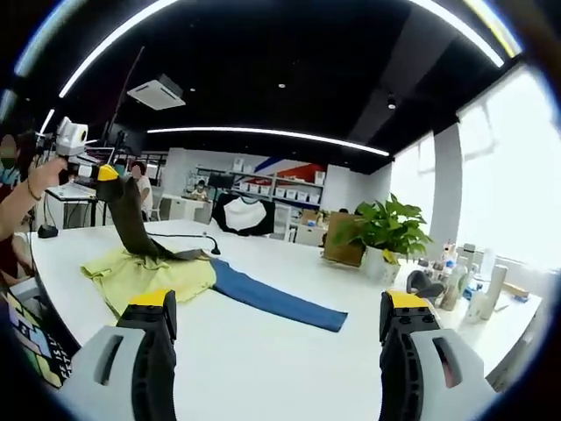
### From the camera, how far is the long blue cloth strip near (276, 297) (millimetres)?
416 millimetres

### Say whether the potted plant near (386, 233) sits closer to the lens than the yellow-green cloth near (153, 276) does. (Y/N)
N

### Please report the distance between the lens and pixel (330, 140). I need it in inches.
146 inches

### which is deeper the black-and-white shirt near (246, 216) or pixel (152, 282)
the black-and-white shirt near (246, 216)

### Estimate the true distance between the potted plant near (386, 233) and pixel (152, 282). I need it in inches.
30 inches

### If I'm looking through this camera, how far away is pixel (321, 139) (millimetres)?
3735 millimetres

